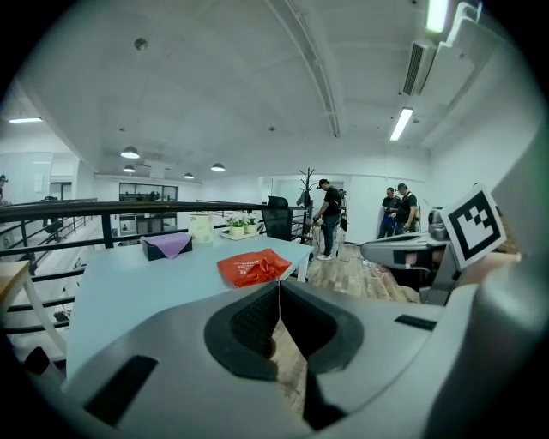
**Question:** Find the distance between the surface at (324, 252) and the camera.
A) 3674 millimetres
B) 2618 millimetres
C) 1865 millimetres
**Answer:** B

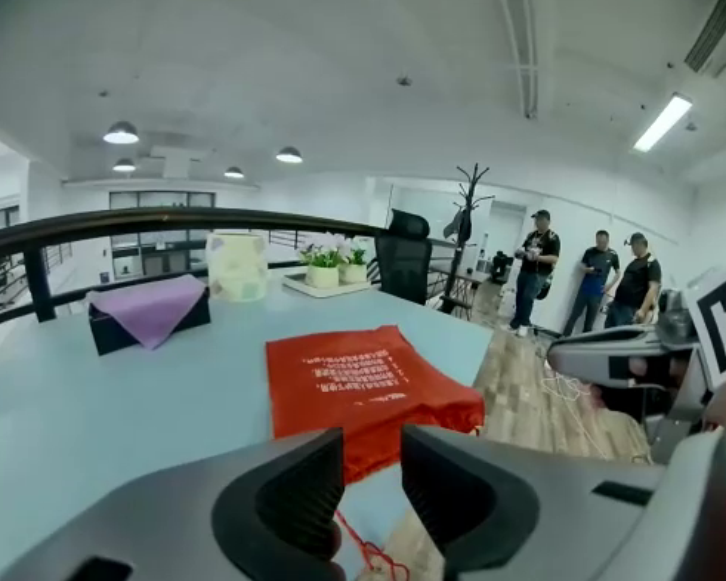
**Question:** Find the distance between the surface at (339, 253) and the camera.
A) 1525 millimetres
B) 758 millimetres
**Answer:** B

